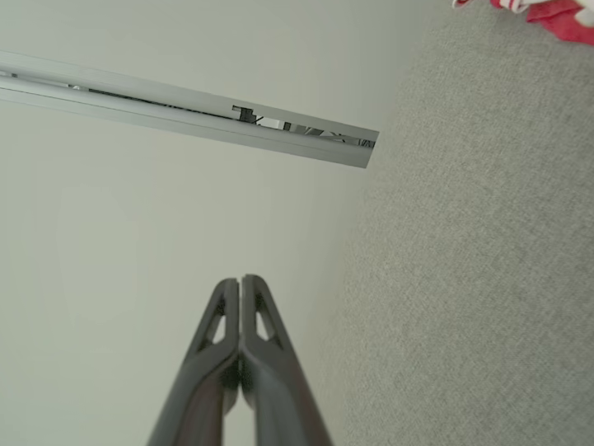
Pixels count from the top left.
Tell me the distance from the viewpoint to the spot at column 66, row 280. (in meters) 0.766
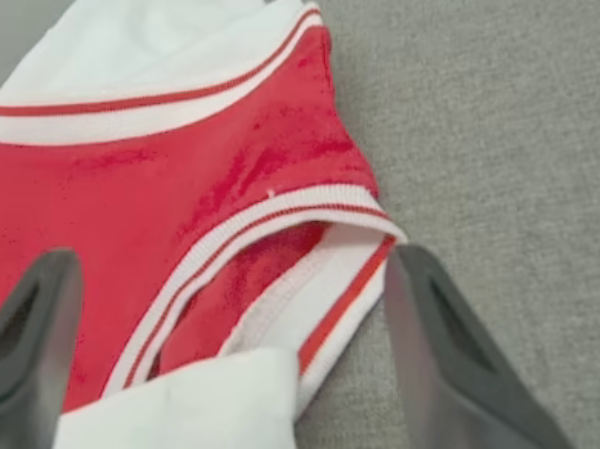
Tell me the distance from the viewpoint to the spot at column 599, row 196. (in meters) 0.176
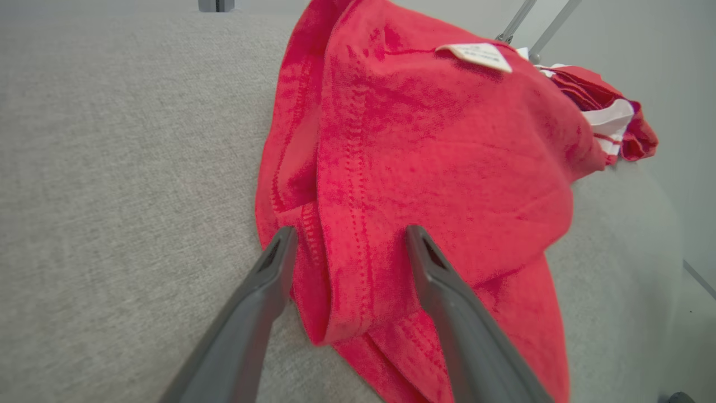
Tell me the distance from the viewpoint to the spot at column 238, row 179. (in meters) 0.141
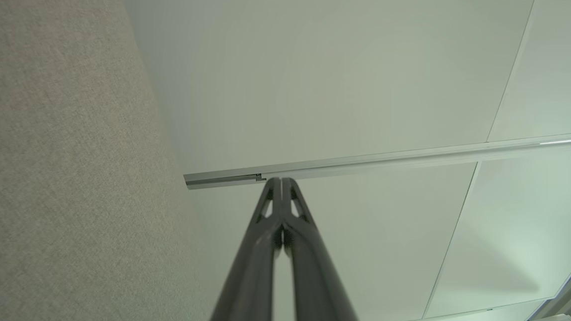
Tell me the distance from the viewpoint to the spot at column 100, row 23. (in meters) 0.253
